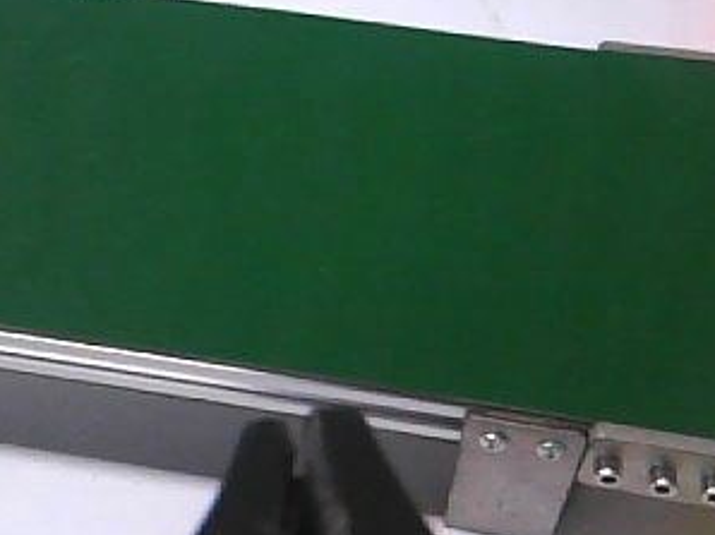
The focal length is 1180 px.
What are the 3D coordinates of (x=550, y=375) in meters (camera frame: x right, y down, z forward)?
(0.053, 0.030, 0.335)

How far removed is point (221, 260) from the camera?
1.158 ft

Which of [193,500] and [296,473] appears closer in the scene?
[296,473]

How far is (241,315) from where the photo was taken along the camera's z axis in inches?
13.46

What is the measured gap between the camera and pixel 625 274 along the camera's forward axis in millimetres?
358

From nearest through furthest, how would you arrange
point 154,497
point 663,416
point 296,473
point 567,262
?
point 296,473
point 663,416
point 567,262
point 154,497

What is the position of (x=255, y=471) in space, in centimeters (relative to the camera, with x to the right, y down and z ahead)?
(-0.9, 1.7, 10.0)

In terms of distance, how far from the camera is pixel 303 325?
342 mm

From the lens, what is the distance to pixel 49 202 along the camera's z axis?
14.25 inches

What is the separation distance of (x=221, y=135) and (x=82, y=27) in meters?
0.072

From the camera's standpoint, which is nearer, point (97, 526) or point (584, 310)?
point (584, 310)

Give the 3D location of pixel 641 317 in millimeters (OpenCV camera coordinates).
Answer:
(82, 14, 349)

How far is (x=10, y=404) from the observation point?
1.199 ft

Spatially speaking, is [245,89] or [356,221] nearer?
[356,221]

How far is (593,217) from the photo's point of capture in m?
0.370

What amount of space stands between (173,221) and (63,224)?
3.4 cm

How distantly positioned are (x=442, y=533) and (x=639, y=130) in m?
0.145

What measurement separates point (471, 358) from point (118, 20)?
0.179m

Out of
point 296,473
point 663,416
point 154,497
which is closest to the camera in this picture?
point 296,473

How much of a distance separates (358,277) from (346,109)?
6.9cm

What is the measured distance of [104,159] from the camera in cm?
37.4

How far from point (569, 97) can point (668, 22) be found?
0.153 metres

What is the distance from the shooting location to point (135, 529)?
377 mm
